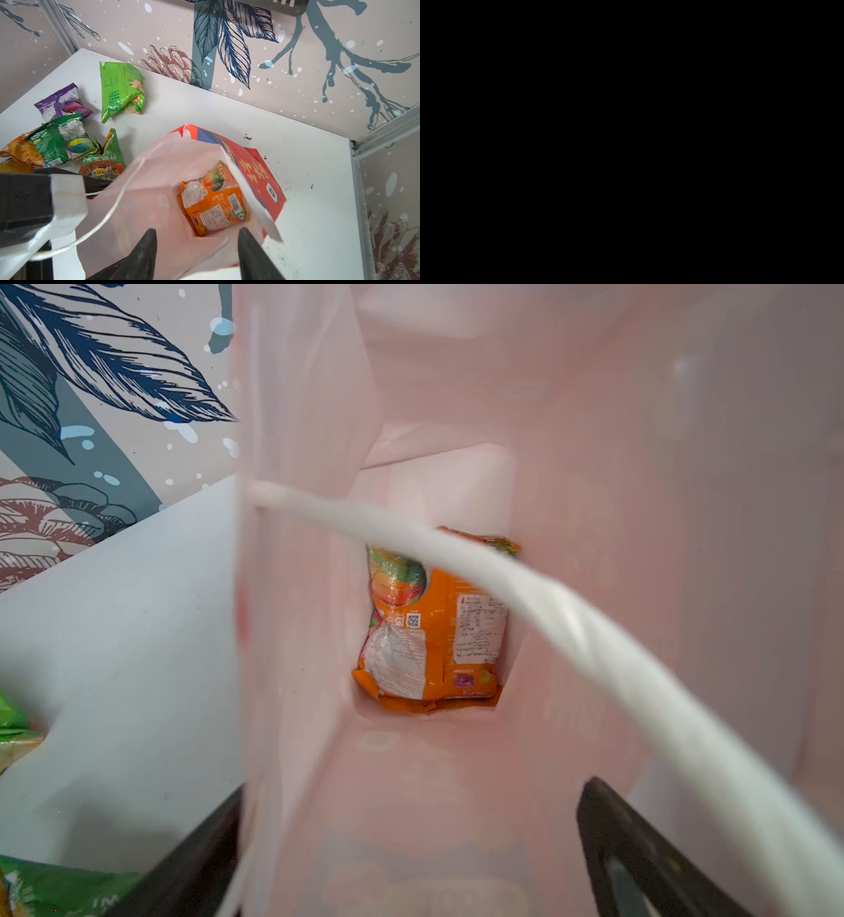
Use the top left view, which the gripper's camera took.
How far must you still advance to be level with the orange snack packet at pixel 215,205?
19.7 centimetres
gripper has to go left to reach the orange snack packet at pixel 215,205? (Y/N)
N
